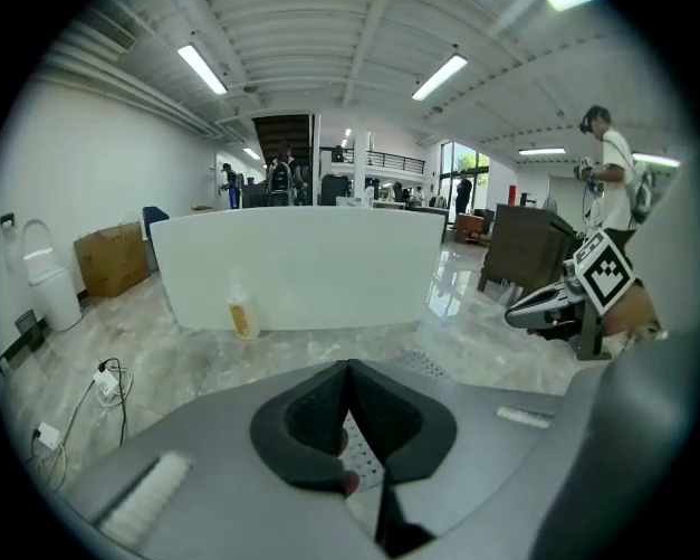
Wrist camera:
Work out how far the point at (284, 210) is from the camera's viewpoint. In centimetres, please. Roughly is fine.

57 centimetres.

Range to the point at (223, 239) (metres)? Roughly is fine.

0.57 metres.

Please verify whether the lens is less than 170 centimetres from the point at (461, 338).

Yes.

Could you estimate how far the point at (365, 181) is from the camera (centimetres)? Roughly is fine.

324 centimetres.

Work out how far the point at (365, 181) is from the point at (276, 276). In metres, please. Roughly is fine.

3.36 metres.

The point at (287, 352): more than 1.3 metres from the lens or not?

No.

